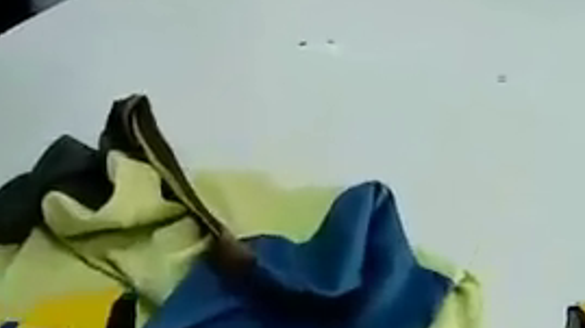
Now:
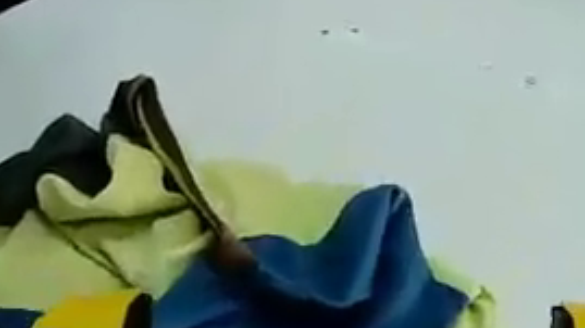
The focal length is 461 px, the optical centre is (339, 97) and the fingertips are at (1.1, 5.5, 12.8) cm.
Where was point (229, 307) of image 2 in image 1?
[231, 303]
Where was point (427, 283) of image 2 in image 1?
[413, 270]
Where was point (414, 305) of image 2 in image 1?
[401, 290]
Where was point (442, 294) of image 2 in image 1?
[428, 279]
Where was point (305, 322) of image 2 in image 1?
[303, 312]
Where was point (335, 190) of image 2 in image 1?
[325, 190]
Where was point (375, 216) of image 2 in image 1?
[360, 211]
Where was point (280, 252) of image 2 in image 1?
[276, 250]
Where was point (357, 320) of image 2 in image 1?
[350, 307]
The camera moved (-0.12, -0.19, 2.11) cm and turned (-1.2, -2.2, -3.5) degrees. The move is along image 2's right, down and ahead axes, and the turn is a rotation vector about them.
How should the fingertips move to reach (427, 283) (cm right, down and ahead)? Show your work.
Same point in image 1: (413, 270)
Lens distortion: too large to triangulate
Estimated depth ≈ 22.8 cm
Right of the camera ≈ 4.7 cm
Down from the camera ≈ 9.9 cm
From the fingertips = (right, down, depth) - fingertips = (4.7, 9.9, 22.8) - (1.1, 5.5, 12.8) = (3.6, 4.4, 10.0) cm
Between the fingers? no
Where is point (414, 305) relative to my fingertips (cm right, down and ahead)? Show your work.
Same point in image 1: (401, 290)
Lens distortion: too large to triangulate
Estimated depth ≈ 21.6 cm
Right of the camera ≈ 3.8 cm
Down from the camera ≈ 10.6 cm
From the fingertips = (right, down, depth) - fingertips = (3.8, 10.6, 21.6) - (1.1, 5.5, 12.8) = (2.7, 5.1, 8.8) cm
Between the fingers? no
